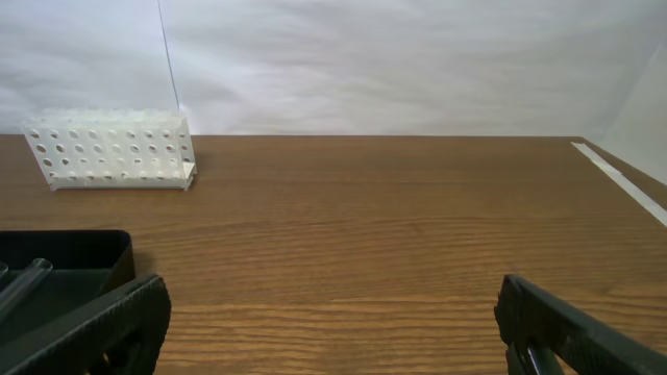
Query: Where along the depth axis is the black tray located at x=89, y=254, counting from the camera, in centimeters? Number only.
Result: 31.9
Query: Tell me how wide the white rack located at x=117, y=149 is. [centimeters] Number only.
Result: 10.1
Query: Could you work out the distance between the white rack located at x=117, y=149 and the black tray located at x=89, y=254, in centimeters? Number only.
Result: 16.1
Query: The white rack located at x=117, y=149 is how far from the camera, in centimeters? Number only.
Result: 42.6
